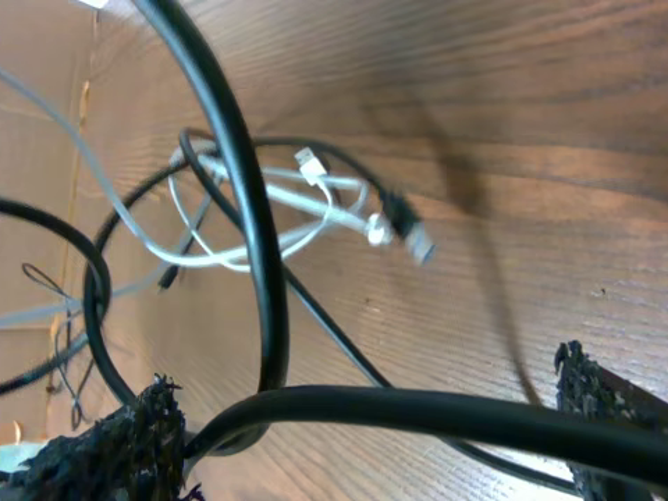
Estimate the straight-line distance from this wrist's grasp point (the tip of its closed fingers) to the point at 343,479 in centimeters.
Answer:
18.9

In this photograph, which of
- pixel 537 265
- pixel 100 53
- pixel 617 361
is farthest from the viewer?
pixel 100 53

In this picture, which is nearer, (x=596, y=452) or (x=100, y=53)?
(x=596, y=452)

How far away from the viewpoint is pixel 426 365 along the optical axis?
220 millimetres

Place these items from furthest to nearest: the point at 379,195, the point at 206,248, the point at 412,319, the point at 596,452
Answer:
the point at 206,248 → the point at 379,195 → the point at 412,319 → the point at 596,452

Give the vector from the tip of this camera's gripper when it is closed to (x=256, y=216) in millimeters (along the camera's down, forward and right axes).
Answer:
(-42, 11, -22)

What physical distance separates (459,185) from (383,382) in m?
0.109

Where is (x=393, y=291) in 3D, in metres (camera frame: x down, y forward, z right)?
(0.022, 0.240, 0.032)

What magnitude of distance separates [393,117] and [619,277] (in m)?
0.144

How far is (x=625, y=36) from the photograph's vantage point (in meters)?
0.163

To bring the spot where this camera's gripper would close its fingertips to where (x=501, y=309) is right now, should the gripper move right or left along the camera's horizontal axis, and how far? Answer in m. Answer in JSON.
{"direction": "right", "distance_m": 0.069}

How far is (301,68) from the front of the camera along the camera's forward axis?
325 millimetres

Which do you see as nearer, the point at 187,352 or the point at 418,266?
the point at 418,266

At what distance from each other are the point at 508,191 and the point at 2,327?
928 millimetres

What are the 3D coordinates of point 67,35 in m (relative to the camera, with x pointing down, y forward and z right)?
(-0.386, 0.823, -0.477)

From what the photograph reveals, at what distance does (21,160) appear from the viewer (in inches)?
31.88

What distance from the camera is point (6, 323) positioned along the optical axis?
2.694ft

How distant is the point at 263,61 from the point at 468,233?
24.4cm

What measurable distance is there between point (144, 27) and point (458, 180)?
58.1cm

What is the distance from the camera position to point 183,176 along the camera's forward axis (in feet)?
1.538

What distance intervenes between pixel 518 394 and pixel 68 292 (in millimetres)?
837

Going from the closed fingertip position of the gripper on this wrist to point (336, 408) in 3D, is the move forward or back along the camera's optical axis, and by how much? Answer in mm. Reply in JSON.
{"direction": "back", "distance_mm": 23}

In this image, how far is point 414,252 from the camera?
0.232 meters

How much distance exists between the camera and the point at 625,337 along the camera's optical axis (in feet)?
0.509

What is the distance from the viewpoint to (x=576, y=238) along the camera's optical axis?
17.1 centimetres

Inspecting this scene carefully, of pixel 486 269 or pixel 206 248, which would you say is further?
pixel 206 248

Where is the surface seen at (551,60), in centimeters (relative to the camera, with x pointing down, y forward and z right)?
(-8.0, 18.4, 9.1)
